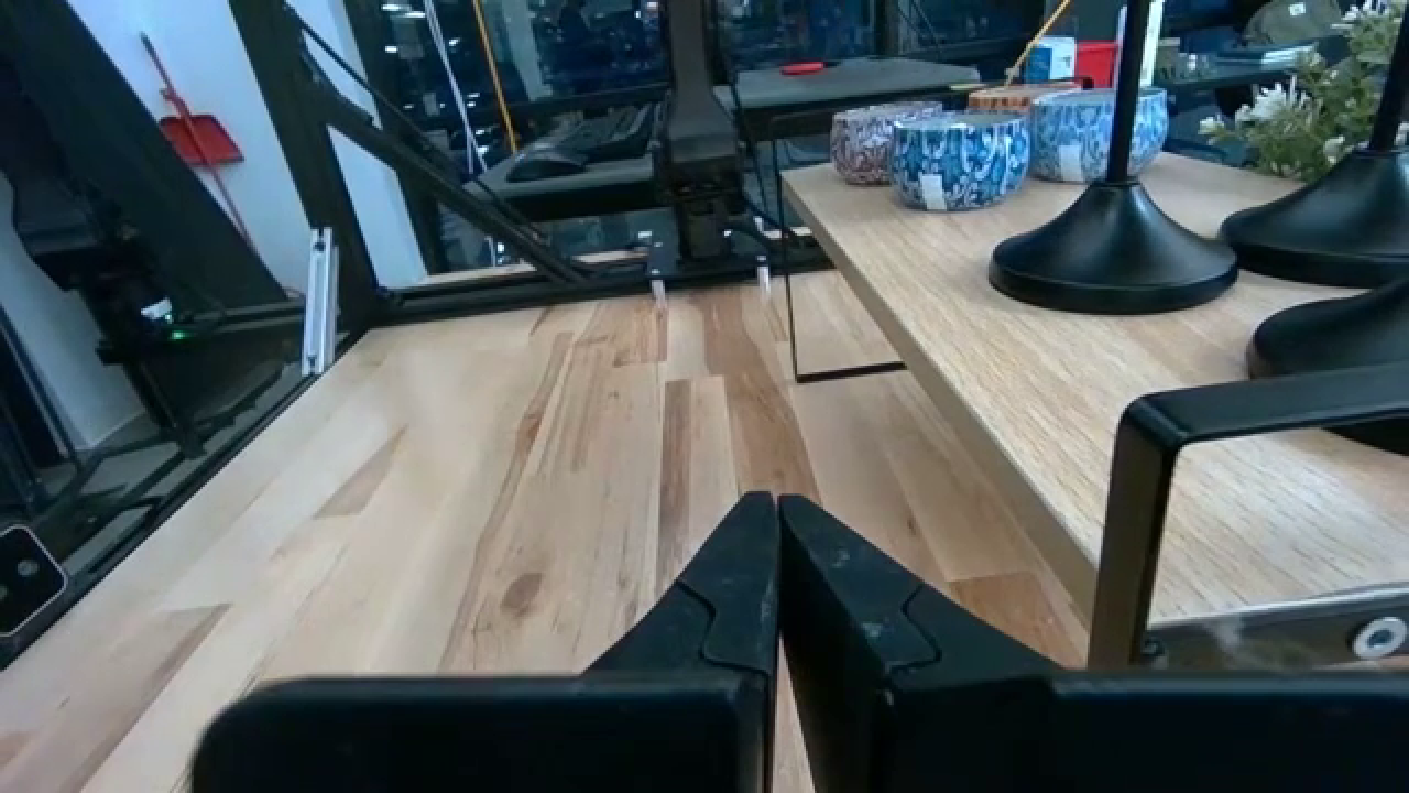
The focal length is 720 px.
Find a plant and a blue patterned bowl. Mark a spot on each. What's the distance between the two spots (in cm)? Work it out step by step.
Plant: at (1308, 120), depth ≈ 28.8 cm
Blue patterned bowl: at (960, 150), depth ≈ 31.0 cm
Difference in the image plane ≈ 13.5 cm
Depth difference = 31.0 - 28.8 = 2.2 cm
Distance = sqrt(difference in the image plane^2 + depth difference^2) = sqrt(13.5^2 + 2.2^2) = 13.7 cm
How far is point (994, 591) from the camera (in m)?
0.311
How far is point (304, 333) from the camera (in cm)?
68.6
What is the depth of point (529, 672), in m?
0.299
